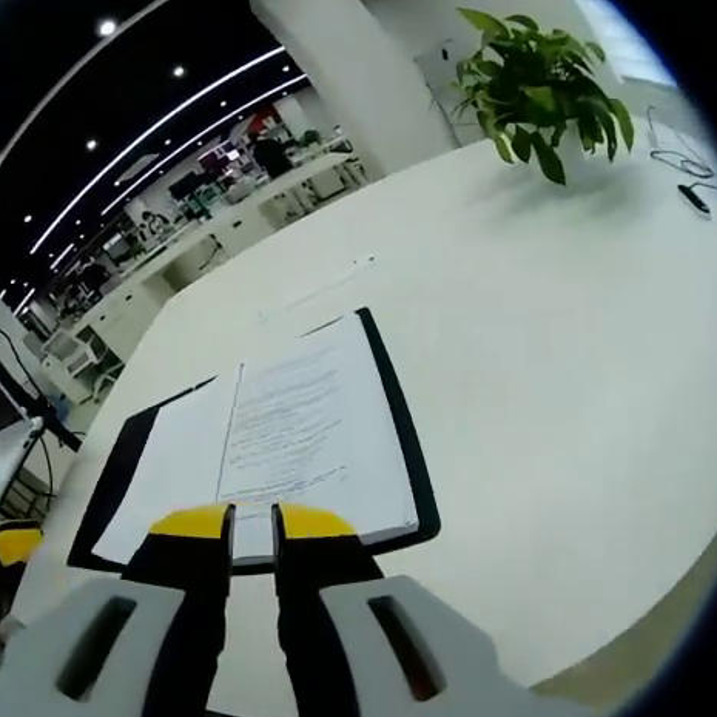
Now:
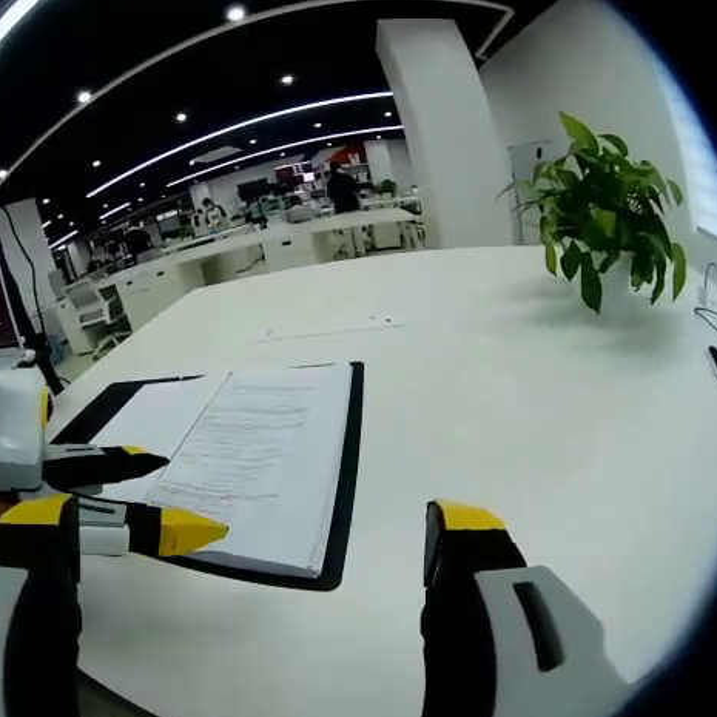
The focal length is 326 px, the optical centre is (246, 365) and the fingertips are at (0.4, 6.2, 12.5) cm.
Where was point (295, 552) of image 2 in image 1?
[389, 513]
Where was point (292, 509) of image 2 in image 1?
[365, 473]
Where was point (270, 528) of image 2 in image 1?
[353, 500]
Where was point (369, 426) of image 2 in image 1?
[400, 364]
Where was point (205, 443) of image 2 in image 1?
[249, 441]
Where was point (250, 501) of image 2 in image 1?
[320, 482]
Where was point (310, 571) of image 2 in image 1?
[409, 526]
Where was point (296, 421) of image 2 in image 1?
[329, 387]
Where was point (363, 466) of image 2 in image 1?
[412, 403]
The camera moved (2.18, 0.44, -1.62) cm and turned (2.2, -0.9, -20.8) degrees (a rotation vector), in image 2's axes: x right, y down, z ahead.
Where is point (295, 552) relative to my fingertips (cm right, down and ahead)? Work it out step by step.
Match in image 1: (389, 513)
Lens distortion: too large to triangulate
Depth ≈ 20.7 cm
Right of the camera ≈ 3.6 cm
Down from the camera ≈ 13.7 cm
From the fingertips = (right, down, depth) − fingertips = (3.6, 13.7, 20.7) − (0.4, 6.2, 12.5) = (3.2, 7.5, 8.2) cm
Would closing now pinch that exact spot? no
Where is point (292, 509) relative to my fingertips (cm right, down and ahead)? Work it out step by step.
Match in image 1: (365, 473)
Lens distortion: too large to triangulate
Depth ≈ 24.6 cm
Right of the camera ≈ 3.8 cm
Down from the camera ≈ 11.8 cm
From the fingertips = (right, down, depth) − fingertips = (3.8, 11.8, 24.6) − (0.4, 6.2, 12.5) = (3.4, 5.6, 12.1) cm
Would closing now pinch that exact spot? no
